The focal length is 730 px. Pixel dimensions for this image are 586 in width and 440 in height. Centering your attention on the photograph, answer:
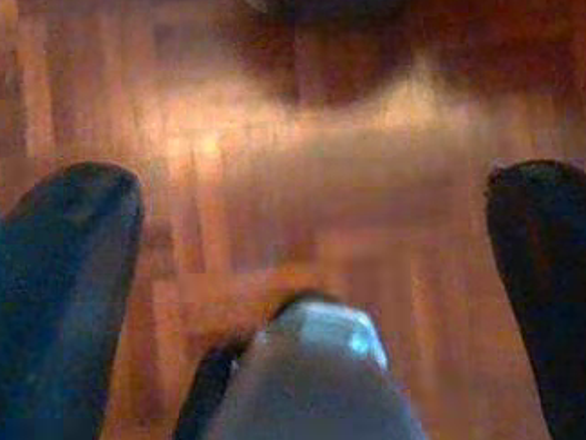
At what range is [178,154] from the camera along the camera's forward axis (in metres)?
0.65

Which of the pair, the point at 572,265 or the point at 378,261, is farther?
the point at 378,261

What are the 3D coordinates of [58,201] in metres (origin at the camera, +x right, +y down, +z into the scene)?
(-0.026, -0.002, 0.082)

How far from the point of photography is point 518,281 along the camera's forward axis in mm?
95

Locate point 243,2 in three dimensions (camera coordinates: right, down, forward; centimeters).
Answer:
(-4.5, -19.3, 63.3)

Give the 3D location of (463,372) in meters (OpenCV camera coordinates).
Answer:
(0.147, 0.130, 0.645)

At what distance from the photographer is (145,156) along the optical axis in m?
0.65

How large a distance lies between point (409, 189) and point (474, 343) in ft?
0.47

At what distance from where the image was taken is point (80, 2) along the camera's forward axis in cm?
64.0

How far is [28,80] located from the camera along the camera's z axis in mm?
647

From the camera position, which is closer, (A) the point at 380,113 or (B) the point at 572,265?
(B) the point at 572,265

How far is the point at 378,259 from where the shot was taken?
64.2cm

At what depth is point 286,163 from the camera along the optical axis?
2.103 ft

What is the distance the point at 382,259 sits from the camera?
2.106 feet

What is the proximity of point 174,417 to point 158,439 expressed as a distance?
0.93 inches

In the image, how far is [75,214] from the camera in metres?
0.08

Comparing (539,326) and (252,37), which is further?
(252,37)

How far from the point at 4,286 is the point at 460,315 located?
1.985 feet

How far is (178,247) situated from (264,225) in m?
0.08

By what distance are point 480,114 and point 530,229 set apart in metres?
0.57

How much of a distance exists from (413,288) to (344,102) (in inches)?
6.82
